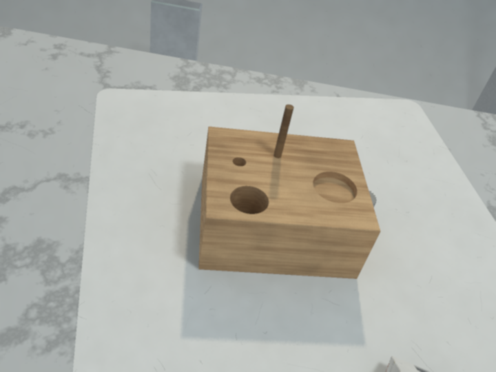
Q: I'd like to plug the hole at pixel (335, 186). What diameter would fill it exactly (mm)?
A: 37mm
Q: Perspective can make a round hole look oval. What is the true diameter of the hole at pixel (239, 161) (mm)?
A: 12mm
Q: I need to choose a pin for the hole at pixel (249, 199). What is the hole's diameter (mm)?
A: 30mm
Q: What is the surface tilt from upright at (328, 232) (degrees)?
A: 0 deg
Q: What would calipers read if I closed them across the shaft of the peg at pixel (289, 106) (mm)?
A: 7mm
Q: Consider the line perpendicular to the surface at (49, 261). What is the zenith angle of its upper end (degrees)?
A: 0 deg
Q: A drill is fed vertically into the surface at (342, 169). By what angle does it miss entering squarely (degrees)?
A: 0 deg
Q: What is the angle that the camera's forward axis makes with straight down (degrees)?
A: 47 deg
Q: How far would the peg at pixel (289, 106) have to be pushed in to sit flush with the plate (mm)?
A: 51mm
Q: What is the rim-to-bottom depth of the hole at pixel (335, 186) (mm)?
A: 7mm
